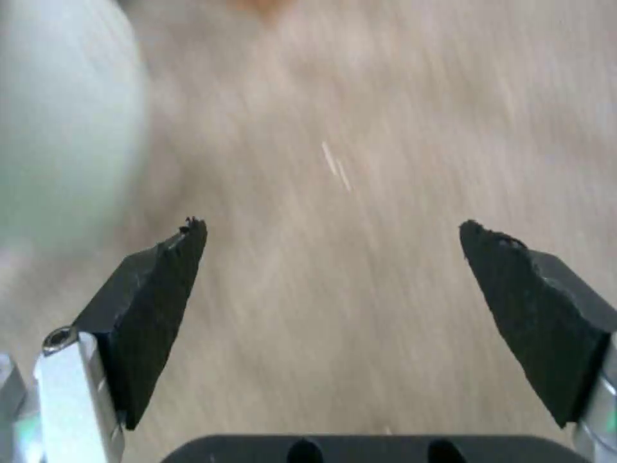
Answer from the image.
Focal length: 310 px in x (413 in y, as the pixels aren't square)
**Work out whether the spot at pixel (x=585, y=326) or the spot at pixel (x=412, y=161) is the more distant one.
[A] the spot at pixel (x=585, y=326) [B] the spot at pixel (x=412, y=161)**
[B] the spot at pixel (x=412, y=161)

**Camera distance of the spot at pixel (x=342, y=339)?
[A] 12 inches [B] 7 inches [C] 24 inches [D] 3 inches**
[A] 12 inches

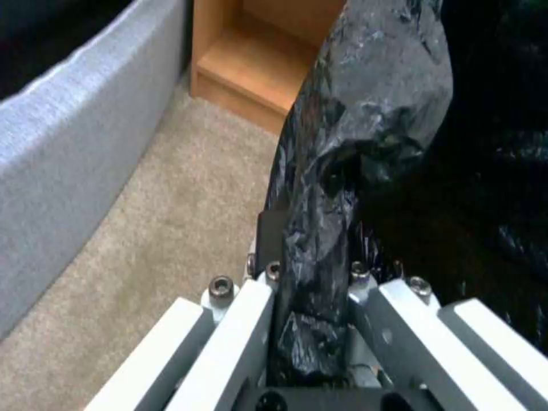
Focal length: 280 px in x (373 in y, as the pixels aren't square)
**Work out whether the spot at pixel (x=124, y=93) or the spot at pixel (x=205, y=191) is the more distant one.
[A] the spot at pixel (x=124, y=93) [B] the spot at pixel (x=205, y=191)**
[B] the spot at pixel (x=205, y=191)

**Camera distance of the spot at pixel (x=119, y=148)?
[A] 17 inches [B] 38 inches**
[A] 17 inches

